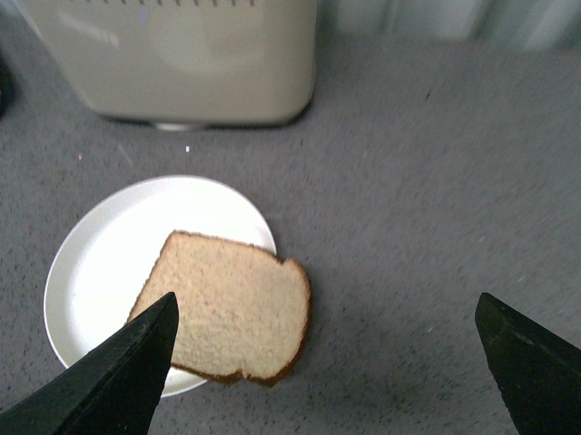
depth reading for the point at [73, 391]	6 cm
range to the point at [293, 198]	34 cm
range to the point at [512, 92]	41 cm
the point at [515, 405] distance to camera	9 cm
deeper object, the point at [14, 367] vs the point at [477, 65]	the point at [477, 65]
